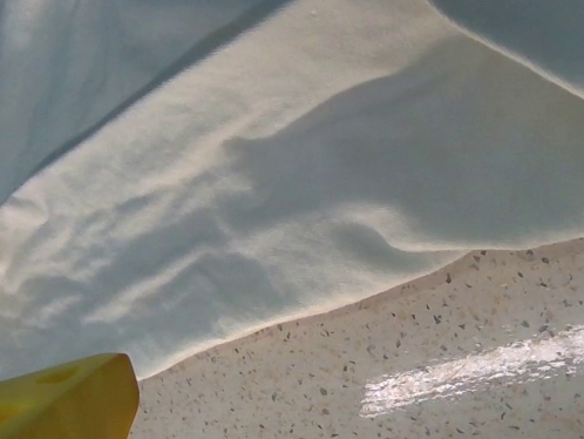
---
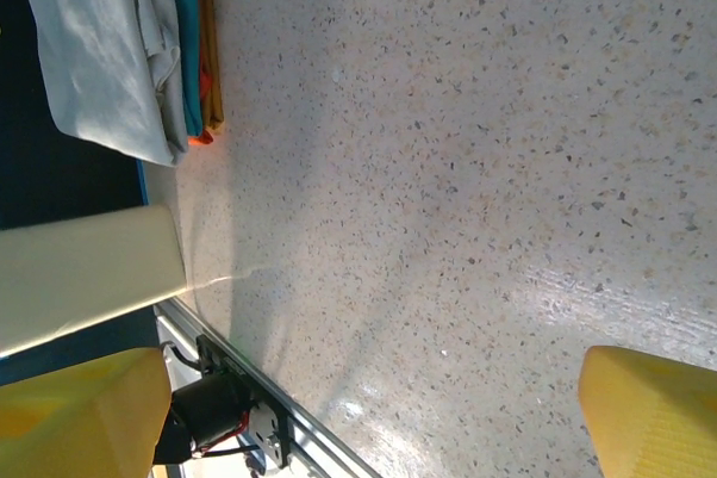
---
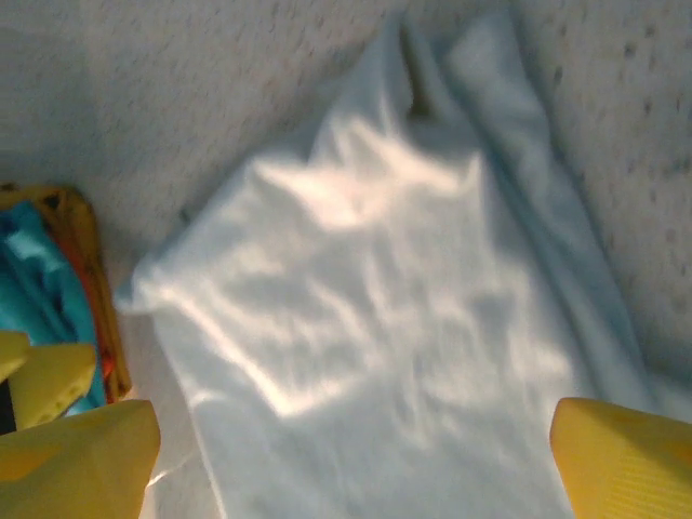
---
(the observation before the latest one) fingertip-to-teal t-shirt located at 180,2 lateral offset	14.7 centimeters left
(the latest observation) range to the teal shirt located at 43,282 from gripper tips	35.8 centimeters
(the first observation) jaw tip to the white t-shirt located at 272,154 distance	10.7 centimeters
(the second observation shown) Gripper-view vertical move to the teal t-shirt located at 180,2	Up
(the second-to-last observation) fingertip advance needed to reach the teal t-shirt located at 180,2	31.9 centimeters
